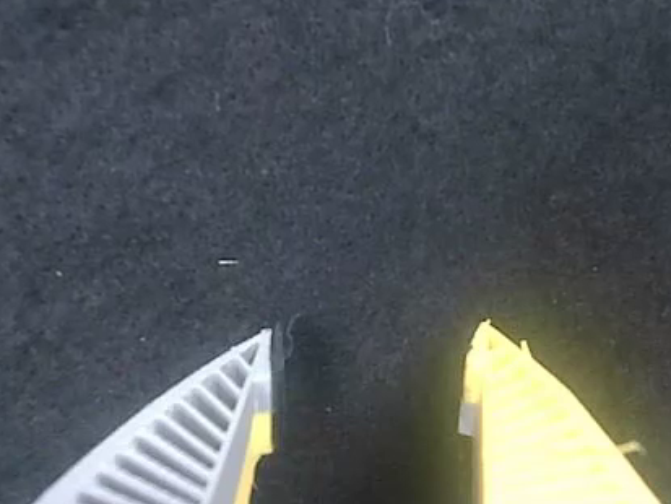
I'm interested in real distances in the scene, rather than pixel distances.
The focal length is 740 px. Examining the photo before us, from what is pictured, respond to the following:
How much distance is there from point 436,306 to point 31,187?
71mm

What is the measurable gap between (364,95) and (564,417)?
0.061m

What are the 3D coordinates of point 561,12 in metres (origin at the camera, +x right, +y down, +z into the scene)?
(0.040, -0.042, 0.129)

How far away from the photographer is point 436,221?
131mm

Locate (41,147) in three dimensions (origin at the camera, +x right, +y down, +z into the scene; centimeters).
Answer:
(-4.7, -1.7, 11.9)

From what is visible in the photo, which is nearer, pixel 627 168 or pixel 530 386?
pixel 530 386

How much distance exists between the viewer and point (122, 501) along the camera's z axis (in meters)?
0.083

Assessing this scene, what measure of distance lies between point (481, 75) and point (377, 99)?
0.019m

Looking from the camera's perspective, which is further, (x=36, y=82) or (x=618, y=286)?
(x=618, y=286)

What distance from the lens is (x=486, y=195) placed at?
0.131 meters

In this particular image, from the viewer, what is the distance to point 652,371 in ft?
0.464

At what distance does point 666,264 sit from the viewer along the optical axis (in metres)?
0.139

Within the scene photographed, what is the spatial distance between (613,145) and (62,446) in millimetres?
110

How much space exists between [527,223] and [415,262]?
0.072ft

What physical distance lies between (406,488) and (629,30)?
9.2 cm

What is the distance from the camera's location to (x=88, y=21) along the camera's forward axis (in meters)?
0.118

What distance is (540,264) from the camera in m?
0.135

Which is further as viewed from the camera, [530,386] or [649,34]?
[649,34]

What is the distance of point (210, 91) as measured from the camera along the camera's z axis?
0.400 feet

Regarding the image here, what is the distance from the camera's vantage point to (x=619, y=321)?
13.9cm

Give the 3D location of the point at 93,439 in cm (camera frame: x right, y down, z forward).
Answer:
(-4.1, 3.2, 12.7)
